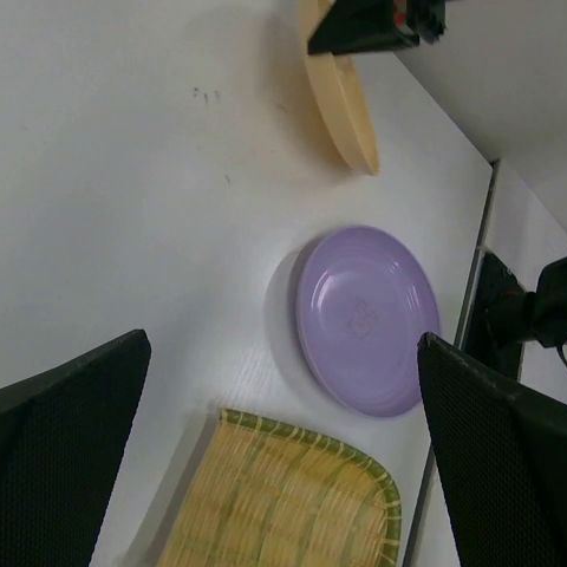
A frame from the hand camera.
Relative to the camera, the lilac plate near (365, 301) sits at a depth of 0.494 m.
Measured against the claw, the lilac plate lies right.
